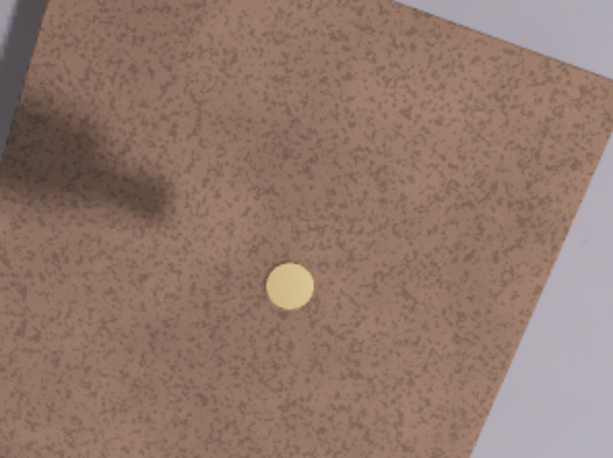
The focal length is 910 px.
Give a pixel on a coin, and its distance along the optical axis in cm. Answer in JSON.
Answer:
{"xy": [289, 285], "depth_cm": 35.5}

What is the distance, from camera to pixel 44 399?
36.3 centimetres

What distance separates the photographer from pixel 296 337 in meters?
0.361

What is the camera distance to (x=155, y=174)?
1.144 feet

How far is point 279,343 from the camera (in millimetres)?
361

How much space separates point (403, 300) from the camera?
1.179 ft

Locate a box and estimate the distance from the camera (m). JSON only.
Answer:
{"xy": [234, 174], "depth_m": 0.349}

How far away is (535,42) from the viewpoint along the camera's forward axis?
0.411 meters
